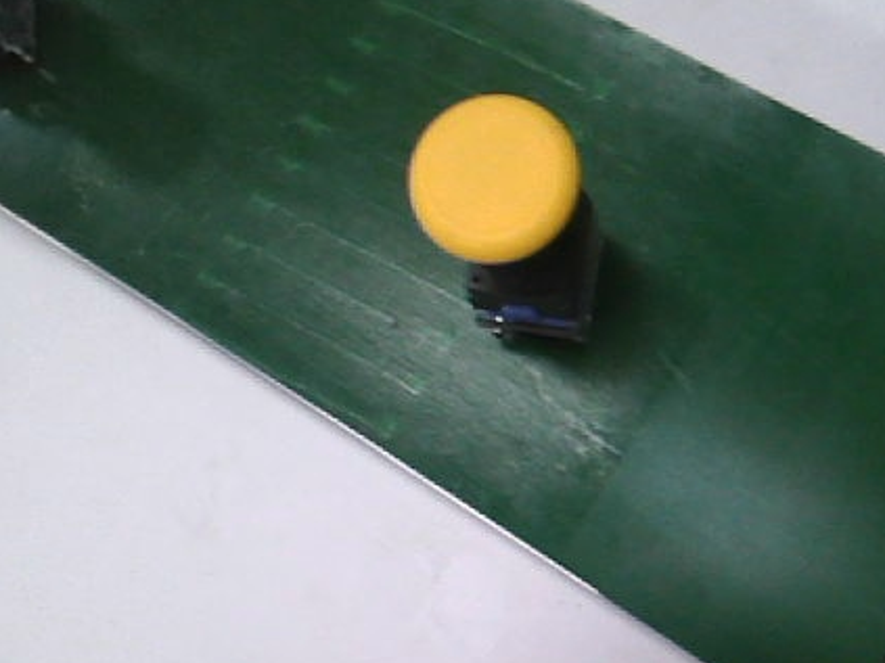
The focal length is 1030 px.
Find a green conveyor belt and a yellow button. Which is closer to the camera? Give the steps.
Green conveyor belt: at (865, 421), depth ≈ 27.8 cm
Yellow button: at (496, 174), depth ≈ 22.0 cm
Comparison: 22.0 < 27.8
Closer to the camera: yellow button
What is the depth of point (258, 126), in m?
0.321
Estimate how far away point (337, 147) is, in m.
0.316
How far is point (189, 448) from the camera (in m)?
0.381
